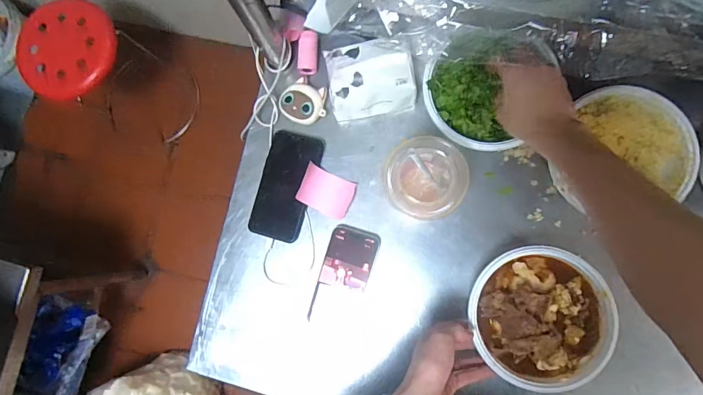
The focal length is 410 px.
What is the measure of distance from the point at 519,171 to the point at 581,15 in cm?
26.1

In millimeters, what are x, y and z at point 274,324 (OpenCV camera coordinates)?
(-112, 186, 600)

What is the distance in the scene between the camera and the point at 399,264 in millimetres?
603

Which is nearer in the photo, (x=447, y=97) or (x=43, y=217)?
(x=447, y=97)

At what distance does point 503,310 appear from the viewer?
504 mm

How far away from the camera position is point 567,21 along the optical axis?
0.356 meters

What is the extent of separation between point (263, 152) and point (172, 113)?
1.107 metres

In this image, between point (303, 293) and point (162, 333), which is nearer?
point (303, 293)

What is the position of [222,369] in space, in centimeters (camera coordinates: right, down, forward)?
(-18.8, 25.1, 59.9)

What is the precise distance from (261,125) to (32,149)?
1.526m

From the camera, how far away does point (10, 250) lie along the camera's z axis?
5.228 ft

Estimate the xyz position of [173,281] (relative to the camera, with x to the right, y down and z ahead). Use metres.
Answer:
(-0.682, 0.321, 1.574)

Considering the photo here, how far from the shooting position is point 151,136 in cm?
157.5

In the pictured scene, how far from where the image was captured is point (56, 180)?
1.627 m

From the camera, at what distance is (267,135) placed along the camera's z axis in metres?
0.629

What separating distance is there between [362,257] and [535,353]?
9.70 inches

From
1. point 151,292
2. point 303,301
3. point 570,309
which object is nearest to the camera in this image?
point 570,309

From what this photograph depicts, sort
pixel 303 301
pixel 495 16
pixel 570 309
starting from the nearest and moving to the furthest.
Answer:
pixel 495 16 < pixel 570 309 < pixel 303 301

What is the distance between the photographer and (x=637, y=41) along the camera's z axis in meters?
0.330

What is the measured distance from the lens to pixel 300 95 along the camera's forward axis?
1.966 ft

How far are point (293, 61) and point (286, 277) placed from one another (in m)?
0.330

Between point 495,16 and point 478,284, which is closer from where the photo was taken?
point 495,16

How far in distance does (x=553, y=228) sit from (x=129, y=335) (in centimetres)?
148.6
